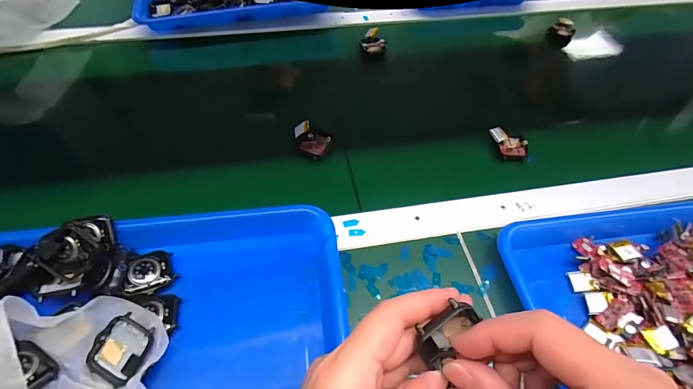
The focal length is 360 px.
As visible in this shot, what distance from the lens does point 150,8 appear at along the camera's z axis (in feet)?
1.934

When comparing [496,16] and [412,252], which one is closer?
[412,252]

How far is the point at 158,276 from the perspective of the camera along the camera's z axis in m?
0.323

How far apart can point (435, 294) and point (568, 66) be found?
1326 mm

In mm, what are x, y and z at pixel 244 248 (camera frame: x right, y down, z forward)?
(-99, 53, 354)

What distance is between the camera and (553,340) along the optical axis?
0.500 ft

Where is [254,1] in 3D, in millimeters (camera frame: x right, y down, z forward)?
(-151, -315, 595)

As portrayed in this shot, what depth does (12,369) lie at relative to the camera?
0.740 feet

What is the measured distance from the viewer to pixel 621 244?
35.3 centimetres

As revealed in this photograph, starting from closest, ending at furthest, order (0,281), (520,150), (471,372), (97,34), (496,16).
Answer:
(471,372), (0,281), (520,150), (97,34), (496,16)

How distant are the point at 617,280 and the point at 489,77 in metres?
1.193

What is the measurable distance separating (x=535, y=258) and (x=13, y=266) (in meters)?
0.471

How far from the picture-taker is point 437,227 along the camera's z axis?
38.1 cm

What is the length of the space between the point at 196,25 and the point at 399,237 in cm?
47.6

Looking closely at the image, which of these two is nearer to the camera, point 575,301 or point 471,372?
point 471,372

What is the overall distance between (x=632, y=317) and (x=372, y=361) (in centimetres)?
27.4

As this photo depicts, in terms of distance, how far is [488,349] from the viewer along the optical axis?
0.172m

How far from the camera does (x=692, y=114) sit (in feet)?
3.397

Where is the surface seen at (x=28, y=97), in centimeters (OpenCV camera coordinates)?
(-52.6, -16.0, 60.4)

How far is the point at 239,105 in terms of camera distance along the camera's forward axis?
1.028 meters

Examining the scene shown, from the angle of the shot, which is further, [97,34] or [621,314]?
[97,34]

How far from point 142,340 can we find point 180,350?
3.6 cm

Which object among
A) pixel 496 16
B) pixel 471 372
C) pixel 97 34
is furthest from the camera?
pixel 496 16
